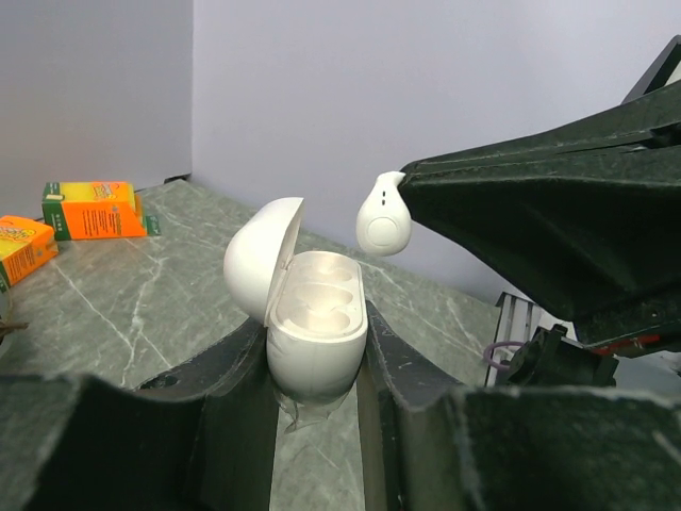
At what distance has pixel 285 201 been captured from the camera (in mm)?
121

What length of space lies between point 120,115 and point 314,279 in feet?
2.553

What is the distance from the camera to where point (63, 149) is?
0.682m

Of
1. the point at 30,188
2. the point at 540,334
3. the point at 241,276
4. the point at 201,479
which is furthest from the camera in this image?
the point at 30,188

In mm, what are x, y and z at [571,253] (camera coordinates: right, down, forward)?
(71, -1, 126)

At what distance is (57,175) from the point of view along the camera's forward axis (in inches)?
27.21

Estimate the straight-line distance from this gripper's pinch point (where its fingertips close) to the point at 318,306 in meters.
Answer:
0.042

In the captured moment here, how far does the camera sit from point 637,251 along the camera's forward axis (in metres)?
0.120

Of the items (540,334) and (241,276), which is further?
(540,334)

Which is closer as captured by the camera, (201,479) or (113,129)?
(201,479)

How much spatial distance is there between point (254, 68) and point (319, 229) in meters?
0.326

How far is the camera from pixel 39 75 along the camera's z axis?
1.984 ft

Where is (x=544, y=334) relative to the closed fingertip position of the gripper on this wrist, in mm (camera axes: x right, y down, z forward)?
(214, 60, 271)

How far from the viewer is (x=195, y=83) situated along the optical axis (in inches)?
33.15

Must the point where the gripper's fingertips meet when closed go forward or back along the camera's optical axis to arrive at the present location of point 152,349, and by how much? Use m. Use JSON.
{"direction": "forward", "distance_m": 0.351}

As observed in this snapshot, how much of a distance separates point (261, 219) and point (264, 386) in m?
0.040

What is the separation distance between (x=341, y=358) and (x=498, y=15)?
63.5 cm

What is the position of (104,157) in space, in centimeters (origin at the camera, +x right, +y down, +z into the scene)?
(-42.6, -18.4, 75.1)

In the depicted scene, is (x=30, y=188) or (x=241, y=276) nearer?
(x=241, y=276)

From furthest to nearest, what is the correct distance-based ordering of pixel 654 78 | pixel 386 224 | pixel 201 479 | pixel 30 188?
pixel 30 188
pixel 654 78
pixel 386 224
pixel 201 479

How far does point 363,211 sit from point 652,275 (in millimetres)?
88

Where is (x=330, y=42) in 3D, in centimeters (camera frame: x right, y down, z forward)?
(-1.4, -35.8, 68.7)

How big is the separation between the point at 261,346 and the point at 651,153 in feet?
0.360

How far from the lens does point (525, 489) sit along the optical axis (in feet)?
0.097

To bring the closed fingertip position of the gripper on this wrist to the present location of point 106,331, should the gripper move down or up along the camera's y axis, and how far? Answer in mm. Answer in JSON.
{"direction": "down", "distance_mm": 73}

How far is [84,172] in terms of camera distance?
2.397 feet

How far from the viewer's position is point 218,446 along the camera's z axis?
62 mm
